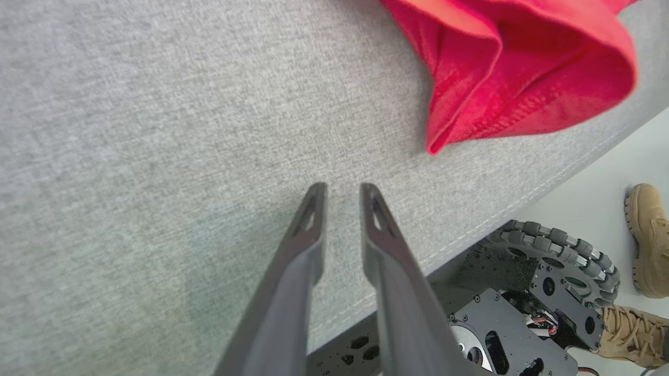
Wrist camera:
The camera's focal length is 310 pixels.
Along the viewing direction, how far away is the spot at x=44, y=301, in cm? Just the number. 8.2
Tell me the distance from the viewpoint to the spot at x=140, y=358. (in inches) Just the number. 3.7
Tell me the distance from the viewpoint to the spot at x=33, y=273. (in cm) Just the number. 8.0
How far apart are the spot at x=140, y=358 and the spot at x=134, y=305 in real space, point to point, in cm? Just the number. 1.7
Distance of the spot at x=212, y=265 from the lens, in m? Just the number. 0.101
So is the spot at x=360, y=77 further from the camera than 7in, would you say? No.
